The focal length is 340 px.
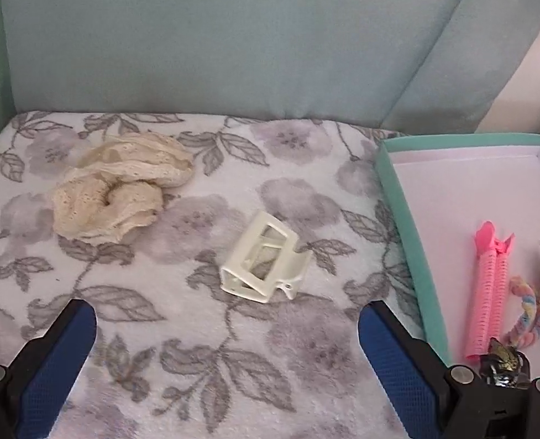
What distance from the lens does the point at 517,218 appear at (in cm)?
25.9

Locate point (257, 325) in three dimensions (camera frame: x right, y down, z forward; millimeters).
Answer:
(-7, 67, 208)

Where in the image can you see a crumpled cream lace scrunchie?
(122, 189)

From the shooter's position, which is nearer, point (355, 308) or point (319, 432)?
point (319, 432)

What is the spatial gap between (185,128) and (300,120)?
0.110 m

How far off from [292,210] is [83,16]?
0.237 meters

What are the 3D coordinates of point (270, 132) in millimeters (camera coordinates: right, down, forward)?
(1, -79, 307)

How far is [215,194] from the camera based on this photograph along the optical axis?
26.5cm

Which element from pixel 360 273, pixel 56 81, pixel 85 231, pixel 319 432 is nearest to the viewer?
pixel 319 432

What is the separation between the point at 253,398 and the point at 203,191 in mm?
161

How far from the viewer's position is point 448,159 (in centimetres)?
29.3

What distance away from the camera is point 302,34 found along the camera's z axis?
0.247 meters

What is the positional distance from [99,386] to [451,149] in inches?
13.39

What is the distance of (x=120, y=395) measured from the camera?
167 millimetres

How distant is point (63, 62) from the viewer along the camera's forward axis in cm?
24.6

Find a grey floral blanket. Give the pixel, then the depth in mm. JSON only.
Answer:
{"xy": [171, 382], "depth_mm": 178}

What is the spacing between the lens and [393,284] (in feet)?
0.781

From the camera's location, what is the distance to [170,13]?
0.733ft

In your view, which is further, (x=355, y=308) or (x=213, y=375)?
(x=355, y=308)
